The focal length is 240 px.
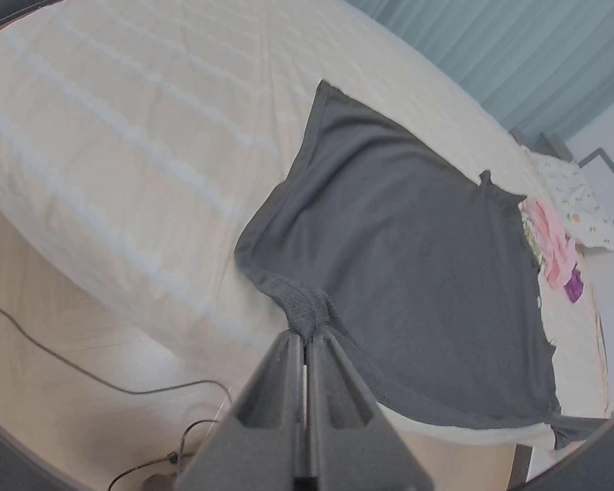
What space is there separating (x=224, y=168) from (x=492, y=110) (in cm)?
191.0

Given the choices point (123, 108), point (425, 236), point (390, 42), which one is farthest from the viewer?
point (390, 42)

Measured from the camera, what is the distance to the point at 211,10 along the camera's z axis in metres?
0.318

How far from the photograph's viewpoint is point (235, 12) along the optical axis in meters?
0.347

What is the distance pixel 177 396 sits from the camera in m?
0.451

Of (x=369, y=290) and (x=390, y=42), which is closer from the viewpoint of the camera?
(x=369, y=290)

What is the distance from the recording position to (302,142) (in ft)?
0.852

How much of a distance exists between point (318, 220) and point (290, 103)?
177 millimetres

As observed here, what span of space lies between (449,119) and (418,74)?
0.239 meters

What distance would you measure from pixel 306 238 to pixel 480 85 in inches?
70.62

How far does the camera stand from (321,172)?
9.54 inches

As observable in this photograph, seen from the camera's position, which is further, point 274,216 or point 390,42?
point 390,42

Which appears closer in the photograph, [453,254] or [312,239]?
[312,239]

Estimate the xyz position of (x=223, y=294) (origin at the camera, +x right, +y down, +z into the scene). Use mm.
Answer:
(-60, 37, 175)

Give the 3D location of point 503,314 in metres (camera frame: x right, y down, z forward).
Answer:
(0.284, 0.110, 0.300)

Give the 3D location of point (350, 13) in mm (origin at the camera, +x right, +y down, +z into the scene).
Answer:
(184, -924, 714)

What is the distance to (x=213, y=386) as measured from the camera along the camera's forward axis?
1.609 ft

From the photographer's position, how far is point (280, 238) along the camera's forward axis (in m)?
0.197

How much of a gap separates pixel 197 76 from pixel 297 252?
0.806 feet

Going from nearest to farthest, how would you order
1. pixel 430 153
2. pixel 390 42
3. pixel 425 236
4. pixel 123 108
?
pixel 123 108
pixel 425 236
pixel 430 153
pixel 390 42

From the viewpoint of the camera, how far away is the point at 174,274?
16.6 cm

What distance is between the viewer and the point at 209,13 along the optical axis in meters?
0.311

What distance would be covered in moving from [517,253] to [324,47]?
592 mm
